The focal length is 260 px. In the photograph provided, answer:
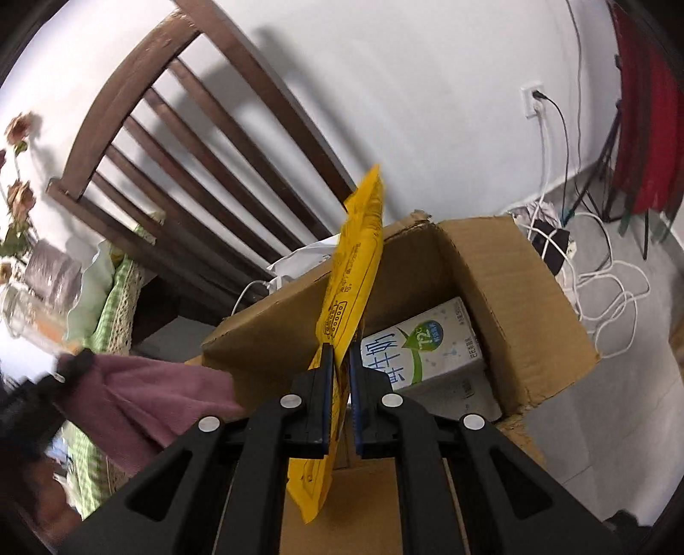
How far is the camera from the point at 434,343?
9.74 inches

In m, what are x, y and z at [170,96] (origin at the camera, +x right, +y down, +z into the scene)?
(-0.227, -0.250, 0.229)

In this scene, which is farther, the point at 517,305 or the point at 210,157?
the point at 210,157

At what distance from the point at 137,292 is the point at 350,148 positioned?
477 millimetres

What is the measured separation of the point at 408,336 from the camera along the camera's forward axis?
26.7 cm

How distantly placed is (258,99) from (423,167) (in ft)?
1.30

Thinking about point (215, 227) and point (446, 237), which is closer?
point (446, 237)

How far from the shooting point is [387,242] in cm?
21.2

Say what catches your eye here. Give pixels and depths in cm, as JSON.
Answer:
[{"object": "open cardboard box", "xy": [505, 273], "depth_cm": 15.5}, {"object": "yellow snack wrapper", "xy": [355, 261], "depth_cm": 14.3}]

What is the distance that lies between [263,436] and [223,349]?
26.4 centimetres

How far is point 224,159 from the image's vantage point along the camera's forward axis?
316mm

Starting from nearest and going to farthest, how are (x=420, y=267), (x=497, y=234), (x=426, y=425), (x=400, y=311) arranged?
(x=426, y=425) → (x=497, y=234) → (x=420, y=267) → (x=400, y=311)

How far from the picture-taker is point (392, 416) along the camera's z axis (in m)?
0.07

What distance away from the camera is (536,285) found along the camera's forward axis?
14.8 cm

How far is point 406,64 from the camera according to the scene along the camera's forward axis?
34.5cm

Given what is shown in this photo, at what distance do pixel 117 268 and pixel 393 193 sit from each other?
24.14 inches

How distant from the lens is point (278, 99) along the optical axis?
0.25m

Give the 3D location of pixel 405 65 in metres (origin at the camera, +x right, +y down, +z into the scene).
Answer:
(0.119, -0.398, 0.348)
